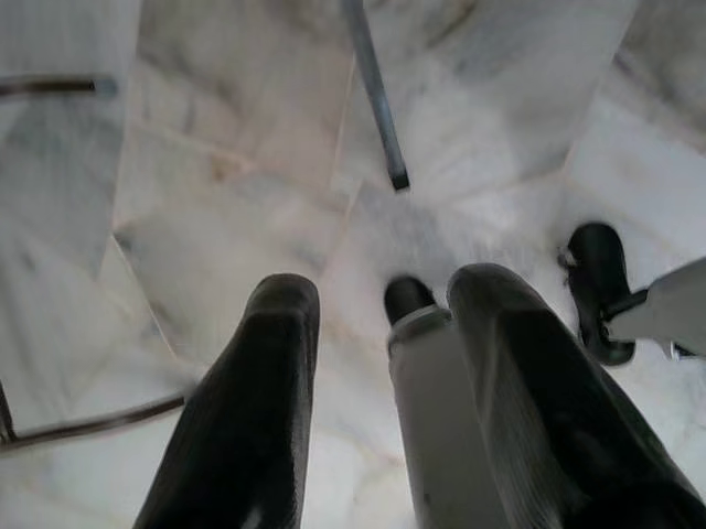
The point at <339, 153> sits 24.6 in from the camera.
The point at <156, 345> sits 26.7 in from the camera.
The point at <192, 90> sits 25.0 in from the camera.
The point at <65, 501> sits 29.7 in from the camera.
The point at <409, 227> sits 24.7 in from the camera.
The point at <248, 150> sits 25.0 in from the camera.
